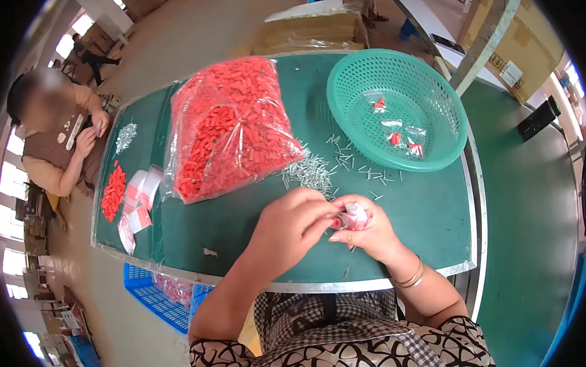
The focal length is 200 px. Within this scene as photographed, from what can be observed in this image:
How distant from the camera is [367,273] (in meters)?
0.32

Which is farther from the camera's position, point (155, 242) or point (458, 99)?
point (155, 242)

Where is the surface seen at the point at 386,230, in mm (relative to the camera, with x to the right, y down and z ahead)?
(133, 65, 255)

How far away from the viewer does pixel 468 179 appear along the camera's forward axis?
0.32m

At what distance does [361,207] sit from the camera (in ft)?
0.83

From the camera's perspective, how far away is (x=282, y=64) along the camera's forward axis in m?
0.48

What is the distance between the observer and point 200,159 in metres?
0.41

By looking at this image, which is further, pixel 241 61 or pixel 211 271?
pixel 241 61

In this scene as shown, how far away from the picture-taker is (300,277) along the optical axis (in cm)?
32.8

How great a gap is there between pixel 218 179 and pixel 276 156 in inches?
4.76

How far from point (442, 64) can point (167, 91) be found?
2.917 feet

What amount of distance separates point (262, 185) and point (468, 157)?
1.597ft

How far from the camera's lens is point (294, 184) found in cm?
37.8

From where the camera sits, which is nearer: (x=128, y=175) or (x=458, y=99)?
(x=458, y=99)

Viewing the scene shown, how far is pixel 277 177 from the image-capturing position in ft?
1.25

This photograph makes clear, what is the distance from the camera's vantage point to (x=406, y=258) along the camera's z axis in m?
0.25

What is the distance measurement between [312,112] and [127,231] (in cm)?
55.8

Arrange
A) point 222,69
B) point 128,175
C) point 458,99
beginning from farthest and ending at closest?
1. point 128,175
2. point 222,69
3. point 458,99

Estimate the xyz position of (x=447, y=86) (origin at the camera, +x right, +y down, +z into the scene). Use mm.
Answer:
(314, -203, 277)

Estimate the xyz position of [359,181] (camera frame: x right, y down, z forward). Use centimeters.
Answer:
(12.5, -0.5, 36.1)

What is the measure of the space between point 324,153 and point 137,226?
19.19 inches

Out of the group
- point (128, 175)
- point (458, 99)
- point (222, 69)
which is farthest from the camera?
point (128, 175)

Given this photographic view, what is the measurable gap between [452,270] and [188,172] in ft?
1.94
